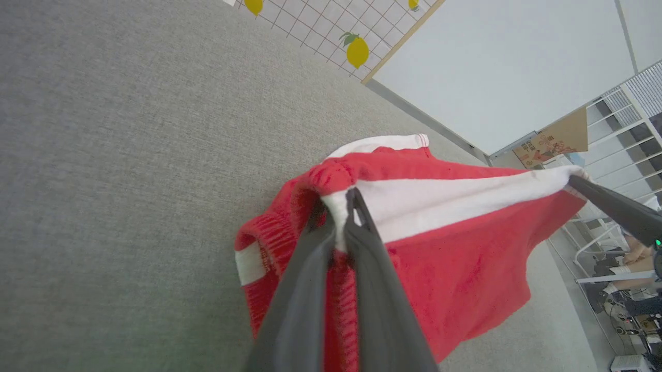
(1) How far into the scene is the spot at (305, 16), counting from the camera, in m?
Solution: 0.714 m
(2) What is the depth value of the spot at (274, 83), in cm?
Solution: 22.7 cm
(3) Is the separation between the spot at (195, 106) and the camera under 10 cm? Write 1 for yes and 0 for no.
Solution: 0
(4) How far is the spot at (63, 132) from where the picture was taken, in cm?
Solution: 11.5 cm
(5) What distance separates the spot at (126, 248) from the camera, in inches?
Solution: 4.4 in
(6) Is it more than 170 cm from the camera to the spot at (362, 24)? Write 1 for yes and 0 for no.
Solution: 0
